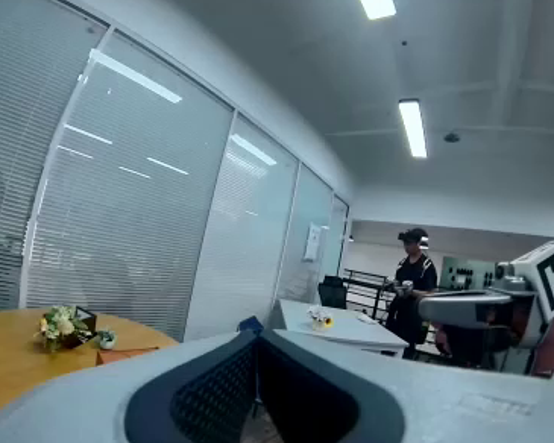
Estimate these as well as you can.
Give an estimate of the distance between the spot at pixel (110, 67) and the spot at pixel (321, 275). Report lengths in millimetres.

They're about 3577 mm apart.

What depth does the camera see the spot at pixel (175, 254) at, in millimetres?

Around 1489 mm.

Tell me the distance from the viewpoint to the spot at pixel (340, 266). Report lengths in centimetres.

435 cm.

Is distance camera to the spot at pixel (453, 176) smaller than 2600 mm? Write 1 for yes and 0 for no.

0

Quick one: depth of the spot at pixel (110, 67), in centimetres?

It's roughly 97 cm from the lens.

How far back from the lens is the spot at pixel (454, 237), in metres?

I'd estimate 3.99 m.

